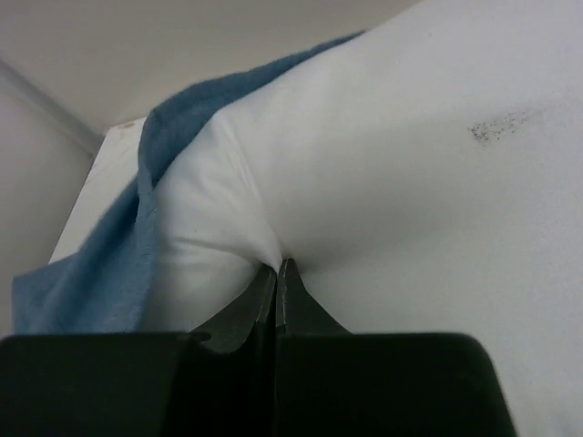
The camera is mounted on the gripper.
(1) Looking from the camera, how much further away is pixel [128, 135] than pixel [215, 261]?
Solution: approximately 462 millimetres
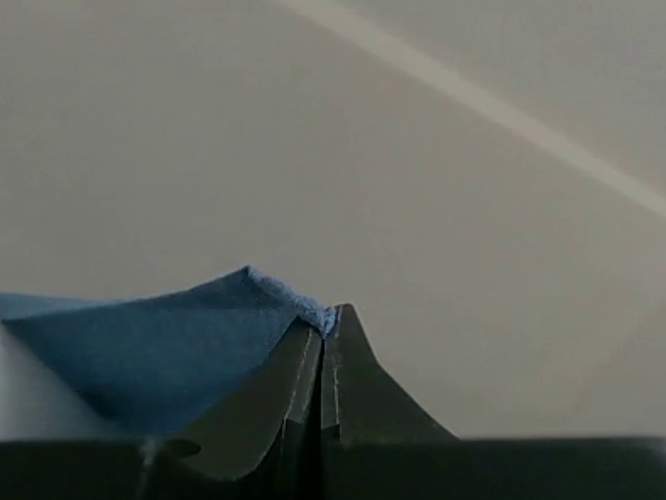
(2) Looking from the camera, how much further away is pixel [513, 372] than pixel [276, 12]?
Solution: approximately 235 millimetres
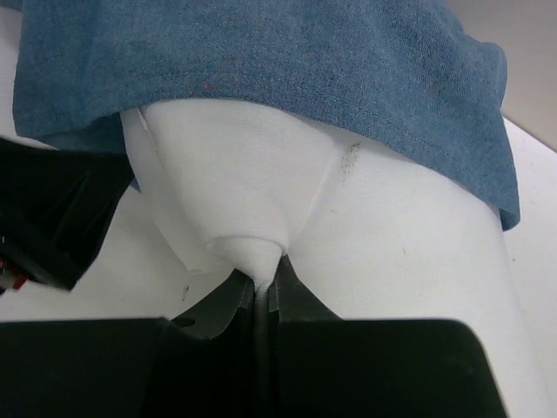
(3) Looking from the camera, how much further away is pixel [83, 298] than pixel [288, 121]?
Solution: approximately 169 millimetres
